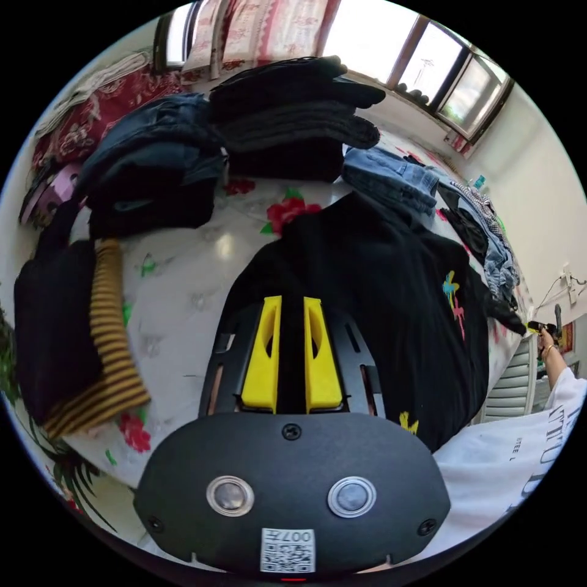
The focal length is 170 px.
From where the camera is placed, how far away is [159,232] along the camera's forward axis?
0.273m

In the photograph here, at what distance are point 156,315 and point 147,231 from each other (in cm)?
19.6

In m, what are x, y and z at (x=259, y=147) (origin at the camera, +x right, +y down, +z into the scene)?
(-0.066, -0.280, 0.244)

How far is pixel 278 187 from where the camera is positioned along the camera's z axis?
1.185 ft

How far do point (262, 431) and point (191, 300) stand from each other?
0.256m

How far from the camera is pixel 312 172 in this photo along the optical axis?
1.171ft

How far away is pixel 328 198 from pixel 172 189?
35.7 cm

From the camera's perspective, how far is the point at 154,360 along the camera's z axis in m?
0.203

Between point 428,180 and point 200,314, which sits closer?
point 200,314

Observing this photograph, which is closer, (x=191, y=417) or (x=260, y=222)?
(x=191, y=417)

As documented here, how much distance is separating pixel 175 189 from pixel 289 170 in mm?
260

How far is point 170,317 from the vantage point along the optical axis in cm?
23.0

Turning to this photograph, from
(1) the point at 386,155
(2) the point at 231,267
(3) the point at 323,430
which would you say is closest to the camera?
(3) the point at 323,430

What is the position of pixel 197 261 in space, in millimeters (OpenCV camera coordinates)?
(-170, -64, 269)

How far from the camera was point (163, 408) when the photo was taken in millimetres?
182

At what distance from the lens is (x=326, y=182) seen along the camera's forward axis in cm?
39.9

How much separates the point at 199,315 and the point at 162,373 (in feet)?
0.364

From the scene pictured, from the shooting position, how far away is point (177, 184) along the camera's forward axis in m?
0.263

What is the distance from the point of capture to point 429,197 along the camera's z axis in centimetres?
31.7

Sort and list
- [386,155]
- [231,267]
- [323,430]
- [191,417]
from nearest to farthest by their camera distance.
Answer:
[323,430] < [191,417] < [231,267] < [386,155]

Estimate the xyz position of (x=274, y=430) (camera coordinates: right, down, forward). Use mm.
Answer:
(-7, 44, 46)

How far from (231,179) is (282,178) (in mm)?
129

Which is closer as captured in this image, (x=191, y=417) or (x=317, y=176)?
(x=191, y=417)
